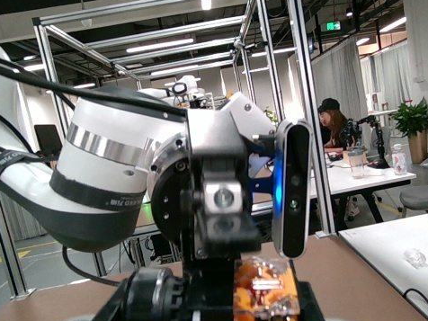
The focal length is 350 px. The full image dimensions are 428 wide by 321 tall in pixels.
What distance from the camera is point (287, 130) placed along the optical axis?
19.1 centimetres

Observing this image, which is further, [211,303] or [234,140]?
[234,140]

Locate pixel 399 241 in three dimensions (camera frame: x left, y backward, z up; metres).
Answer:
(-0.615, -1.095, -0.268)

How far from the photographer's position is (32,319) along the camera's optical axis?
3.563ft

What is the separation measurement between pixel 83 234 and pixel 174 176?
15.1 centimetres

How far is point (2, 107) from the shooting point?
1.233 ft

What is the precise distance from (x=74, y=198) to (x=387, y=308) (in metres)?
0.757

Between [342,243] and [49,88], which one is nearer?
[49,88]

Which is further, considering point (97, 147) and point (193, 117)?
point (97, 147)

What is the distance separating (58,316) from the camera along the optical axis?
107.3 centimetres

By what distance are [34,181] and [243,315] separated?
273 millimetres

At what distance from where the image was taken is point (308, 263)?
1077 millimetres

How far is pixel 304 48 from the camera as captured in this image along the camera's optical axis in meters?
1.199

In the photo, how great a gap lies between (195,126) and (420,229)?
1.259 m

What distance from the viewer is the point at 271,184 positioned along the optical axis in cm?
20.8

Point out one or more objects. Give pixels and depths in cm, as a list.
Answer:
- switch (262,312): 11.7 cm

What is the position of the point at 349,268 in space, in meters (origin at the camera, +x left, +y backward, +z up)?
(-0.403, -0.996, -0.321)

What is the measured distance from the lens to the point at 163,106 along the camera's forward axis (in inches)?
9.94
